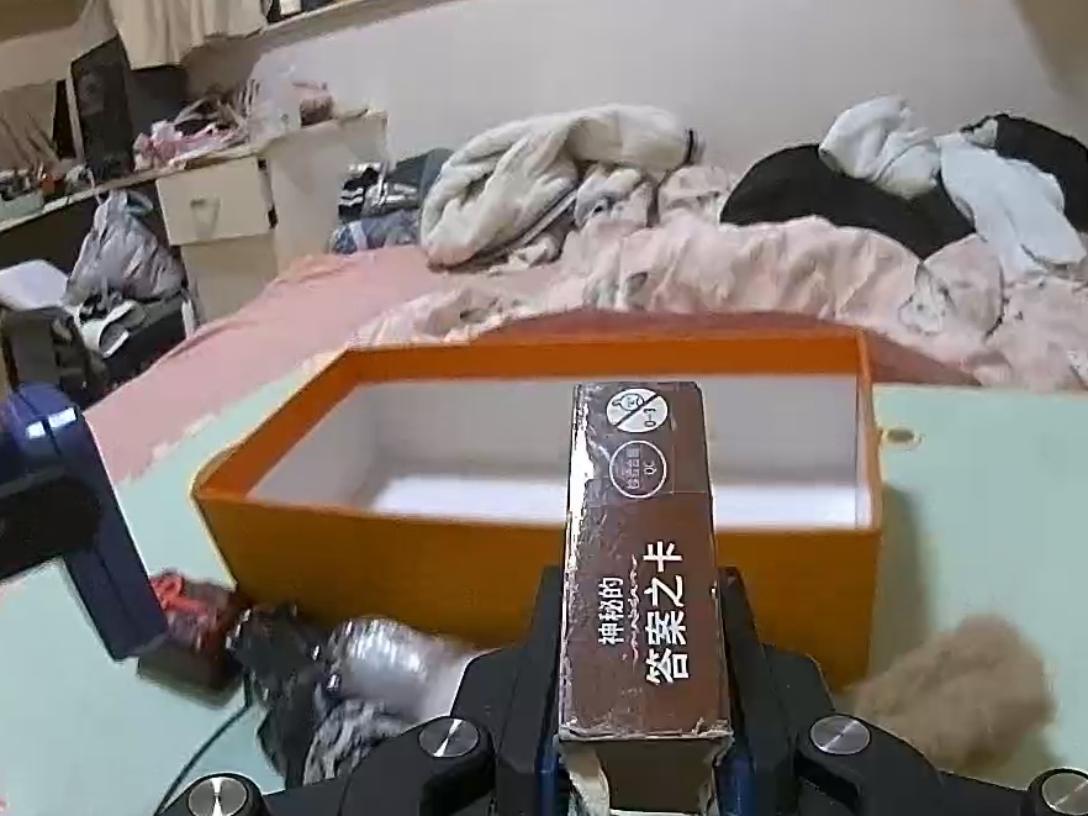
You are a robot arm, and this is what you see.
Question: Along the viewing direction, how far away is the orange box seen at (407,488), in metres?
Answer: The range from the camera to the orange box seen at (407,488) is 0.356 metres.

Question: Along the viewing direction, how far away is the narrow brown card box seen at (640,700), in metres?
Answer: The range from the camera to the narrow brown card box seen at (640,700) is 0.081 metres.

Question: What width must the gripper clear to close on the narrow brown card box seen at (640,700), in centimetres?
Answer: The physical width of the narrow brown card box seen at (640,700) comes out to 1.8 centimetres.

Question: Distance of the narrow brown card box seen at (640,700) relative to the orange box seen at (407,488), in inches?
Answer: The vector from the orange box seen at (407,488) to the narrow brown card box seen at (640,700) has a length of 11.7 inches.

